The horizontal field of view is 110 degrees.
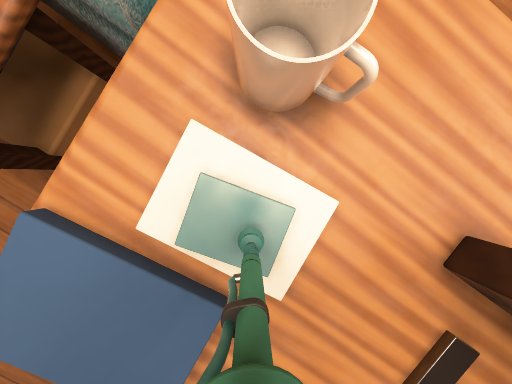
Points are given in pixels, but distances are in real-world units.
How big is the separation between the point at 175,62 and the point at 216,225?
8.23 inches

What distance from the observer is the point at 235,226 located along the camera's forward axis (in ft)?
0.761

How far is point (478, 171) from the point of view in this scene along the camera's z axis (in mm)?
252

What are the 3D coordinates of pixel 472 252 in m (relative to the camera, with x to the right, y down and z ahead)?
(0.286, 0.080, 0.241)

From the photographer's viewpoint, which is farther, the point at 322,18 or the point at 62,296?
the point at 62,296

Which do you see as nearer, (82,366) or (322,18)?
(322,18)

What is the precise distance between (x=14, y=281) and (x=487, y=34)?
2.178ft

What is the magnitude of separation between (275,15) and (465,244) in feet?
1.262

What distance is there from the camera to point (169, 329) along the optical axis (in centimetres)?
23.0

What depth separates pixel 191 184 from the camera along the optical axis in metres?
0.233

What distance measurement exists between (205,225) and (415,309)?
0.331 meters

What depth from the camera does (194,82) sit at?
228mm

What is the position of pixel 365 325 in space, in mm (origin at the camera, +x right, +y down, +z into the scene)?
(162, 198, 270)

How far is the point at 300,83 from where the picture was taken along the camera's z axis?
0.517 ft

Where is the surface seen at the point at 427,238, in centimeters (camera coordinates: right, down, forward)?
(24.5, 6.6, 25.9)

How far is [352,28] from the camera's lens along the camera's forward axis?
148 millimetres

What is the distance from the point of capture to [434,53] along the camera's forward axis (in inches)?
9.23

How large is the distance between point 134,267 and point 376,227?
322 millimetres

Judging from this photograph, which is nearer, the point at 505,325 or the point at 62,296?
the point at 62,296

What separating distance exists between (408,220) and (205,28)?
1.206 feet

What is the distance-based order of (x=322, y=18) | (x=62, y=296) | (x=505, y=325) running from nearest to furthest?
(x=322, y=18)
(x=62, y=296)
(x=505, y=325)

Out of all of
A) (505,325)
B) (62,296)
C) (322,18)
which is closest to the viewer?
(322,18)

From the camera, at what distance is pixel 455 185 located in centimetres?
25.3
